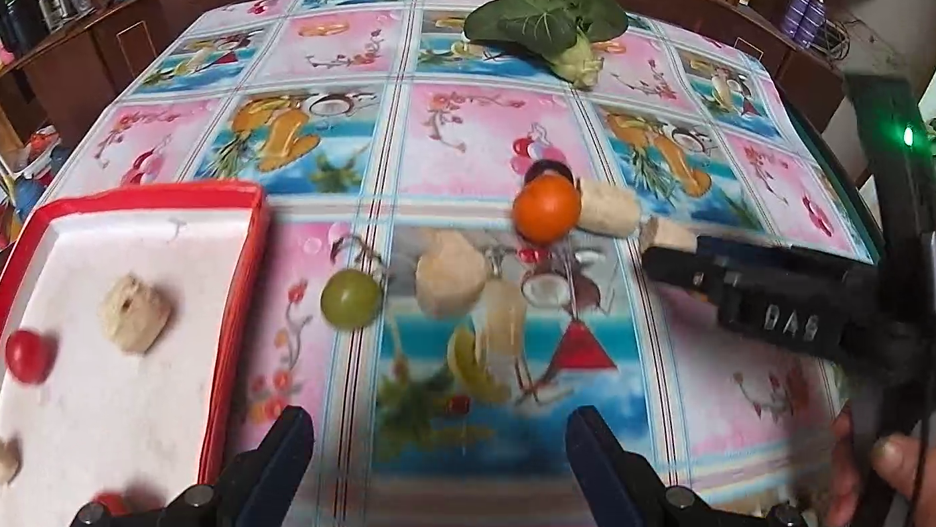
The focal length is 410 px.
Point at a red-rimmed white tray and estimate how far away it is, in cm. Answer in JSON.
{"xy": [114, 420], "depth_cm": 14.7}
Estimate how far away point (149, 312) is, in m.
0.152
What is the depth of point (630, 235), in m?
0.205
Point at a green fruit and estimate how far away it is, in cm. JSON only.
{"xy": [352, 298], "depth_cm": 16.8}
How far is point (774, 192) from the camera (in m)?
0.255
